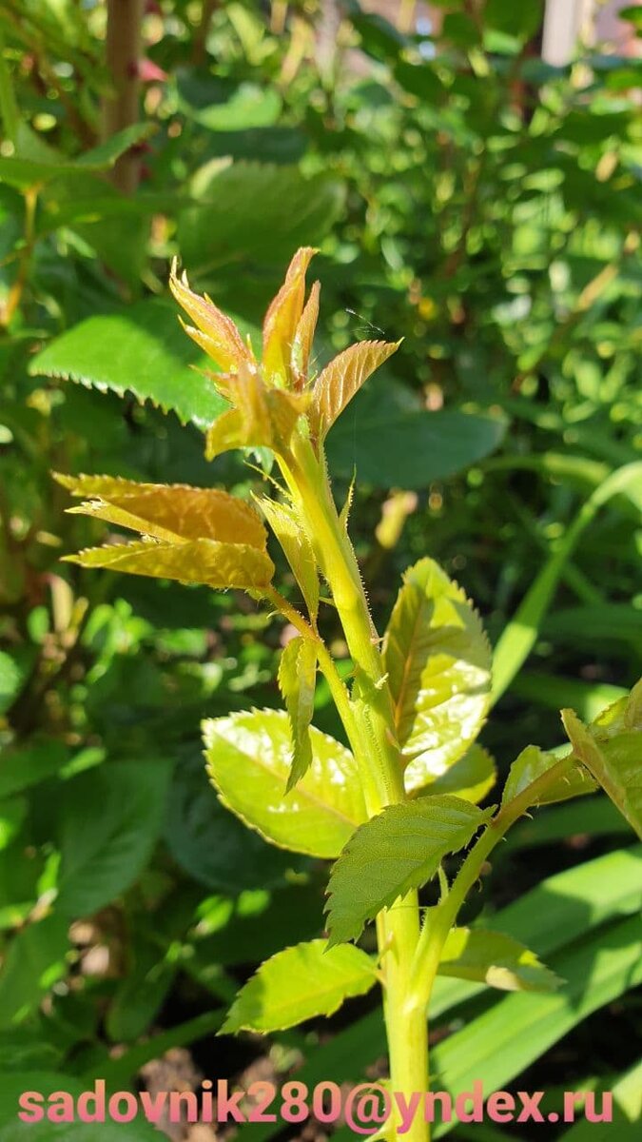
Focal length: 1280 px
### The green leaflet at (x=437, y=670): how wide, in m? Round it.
0.02 metres

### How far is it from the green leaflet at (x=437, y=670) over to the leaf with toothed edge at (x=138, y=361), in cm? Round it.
10 centimetres

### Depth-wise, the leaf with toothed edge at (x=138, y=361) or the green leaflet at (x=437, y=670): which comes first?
the green leaflet

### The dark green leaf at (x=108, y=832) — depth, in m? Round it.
0.34 metres

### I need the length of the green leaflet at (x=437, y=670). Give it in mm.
39 millimetres

